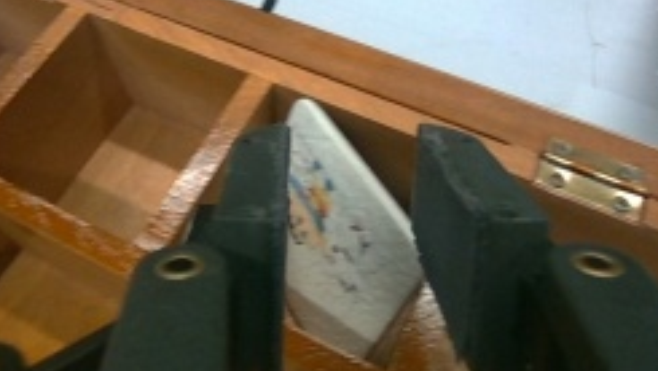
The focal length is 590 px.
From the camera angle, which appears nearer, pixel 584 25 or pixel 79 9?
pixel 79 9

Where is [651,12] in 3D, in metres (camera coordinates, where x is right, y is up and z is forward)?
(0.129, 0.069, 0.234)

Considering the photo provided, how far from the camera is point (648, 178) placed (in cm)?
14.9

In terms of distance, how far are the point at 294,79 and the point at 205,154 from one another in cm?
3.2

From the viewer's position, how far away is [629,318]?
0.207ft

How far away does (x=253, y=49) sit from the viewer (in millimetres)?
166

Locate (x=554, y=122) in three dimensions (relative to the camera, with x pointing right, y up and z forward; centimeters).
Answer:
(6.0, 1.7, 15.8)

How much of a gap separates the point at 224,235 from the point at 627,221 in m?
0.109

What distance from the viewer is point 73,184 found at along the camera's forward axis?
19.7 cm

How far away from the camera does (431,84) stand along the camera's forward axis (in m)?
0.164

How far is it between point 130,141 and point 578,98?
0.530 ft

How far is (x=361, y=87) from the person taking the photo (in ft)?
0.524

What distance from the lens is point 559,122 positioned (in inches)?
6.23

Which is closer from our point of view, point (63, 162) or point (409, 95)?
point (409, 95)

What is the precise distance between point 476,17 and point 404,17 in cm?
2.9

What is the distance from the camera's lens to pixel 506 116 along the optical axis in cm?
15.8
